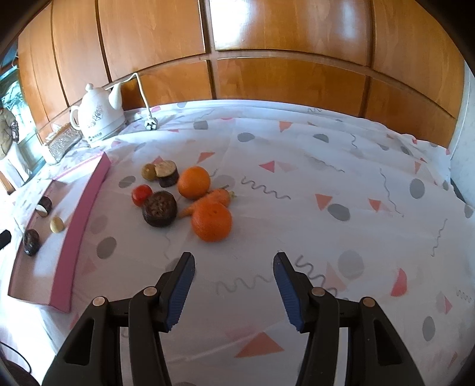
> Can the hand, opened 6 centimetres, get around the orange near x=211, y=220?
yep
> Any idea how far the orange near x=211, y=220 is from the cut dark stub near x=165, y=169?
11.7 centimetres
